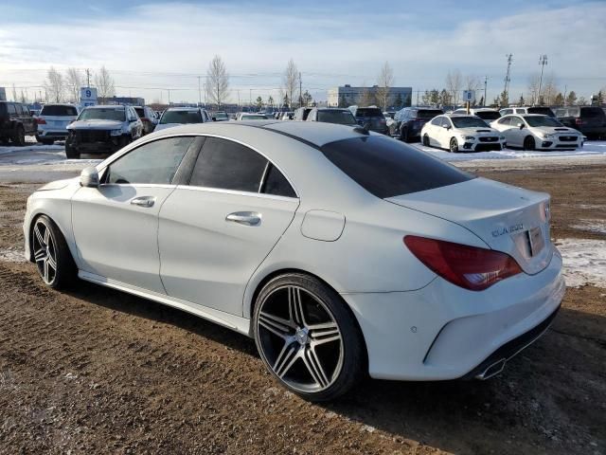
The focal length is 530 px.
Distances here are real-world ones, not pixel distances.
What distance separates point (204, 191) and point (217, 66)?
7708 centimetres

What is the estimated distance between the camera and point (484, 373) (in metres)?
2.70

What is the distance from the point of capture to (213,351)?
12.3 ft

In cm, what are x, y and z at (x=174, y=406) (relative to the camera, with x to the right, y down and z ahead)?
(-74, 103, 307)

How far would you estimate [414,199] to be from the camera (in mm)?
3035

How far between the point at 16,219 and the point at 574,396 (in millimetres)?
7763

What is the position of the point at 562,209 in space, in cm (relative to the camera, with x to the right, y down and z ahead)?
(425, -30, 869)

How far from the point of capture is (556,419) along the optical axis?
9.55ft

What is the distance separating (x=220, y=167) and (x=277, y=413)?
168cm

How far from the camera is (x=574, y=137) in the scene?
2094 centimetres

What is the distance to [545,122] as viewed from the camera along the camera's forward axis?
21984 mm

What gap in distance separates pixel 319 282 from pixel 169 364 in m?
1.33

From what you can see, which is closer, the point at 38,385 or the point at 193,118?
the point at 38,385

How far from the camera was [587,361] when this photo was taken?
11.7ft

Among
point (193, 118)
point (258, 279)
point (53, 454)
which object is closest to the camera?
point (53, 454)

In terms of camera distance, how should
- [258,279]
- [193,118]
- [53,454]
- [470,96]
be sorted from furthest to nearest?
[470,96] → [193,118] → [258,279] → [53,454]

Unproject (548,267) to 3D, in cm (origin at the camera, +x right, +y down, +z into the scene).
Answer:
(145, 24, 314)

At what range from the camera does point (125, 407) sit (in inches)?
120

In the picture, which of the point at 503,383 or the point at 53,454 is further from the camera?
the point at 503,383

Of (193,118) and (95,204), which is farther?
(193,118)

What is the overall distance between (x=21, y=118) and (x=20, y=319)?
84.4 feet

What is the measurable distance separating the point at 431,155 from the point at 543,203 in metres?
1.02

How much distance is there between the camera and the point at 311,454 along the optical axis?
2.64m
